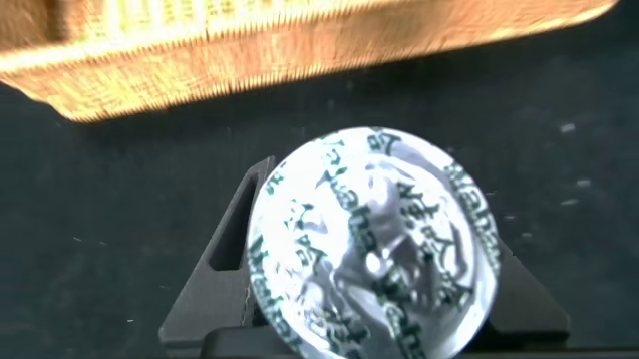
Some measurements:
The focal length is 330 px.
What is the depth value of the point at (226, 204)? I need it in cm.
20.8cm
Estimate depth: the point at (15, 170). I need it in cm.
21.2cm
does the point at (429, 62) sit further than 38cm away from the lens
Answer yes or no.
no
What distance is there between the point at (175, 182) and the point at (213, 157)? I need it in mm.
29mm
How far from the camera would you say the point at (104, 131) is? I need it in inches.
8.6in
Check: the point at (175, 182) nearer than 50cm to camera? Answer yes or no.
yes
